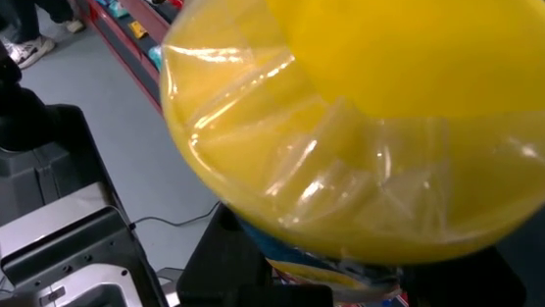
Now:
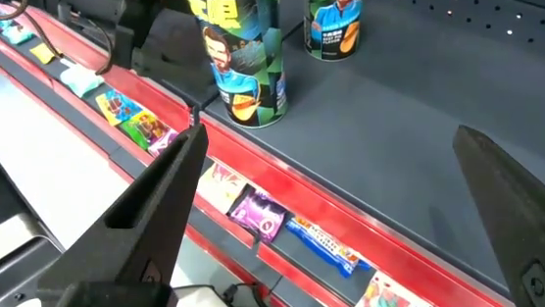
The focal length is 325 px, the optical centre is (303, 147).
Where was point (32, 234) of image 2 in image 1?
[105, 203]
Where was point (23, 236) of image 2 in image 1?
[97, 204]
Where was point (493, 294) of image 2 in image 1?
out of view
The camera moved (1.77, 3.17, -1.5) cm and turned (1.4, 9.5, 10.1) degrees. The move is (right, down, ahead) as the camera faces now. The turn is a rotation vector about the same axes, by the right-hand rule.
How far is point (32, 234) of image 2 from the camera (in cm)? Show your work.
In image 1: (105, 203)
Lens distortion: small
With the camera's turn undone = (105, 203) rotated by (-1.4, -9.5, -10.1) degrees = (37, 262)
Disparity in y = 262 - 234 = 28 px
Pixels from centre = 262 - 147 = 115 px
Depth = (focal length × move down - pixels from centre × move ahead) / disparity = (325 × 3.17 - 115 × (-1.5)) / 28 = (1030.25 - (-172.5)) / 28 = 1202.75 / 28 = 43.0 cm
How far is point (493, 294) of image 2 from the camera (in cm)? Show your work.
In image 1: out of view, so can't triangulate
Estimated depth ≈ 23.1 cm
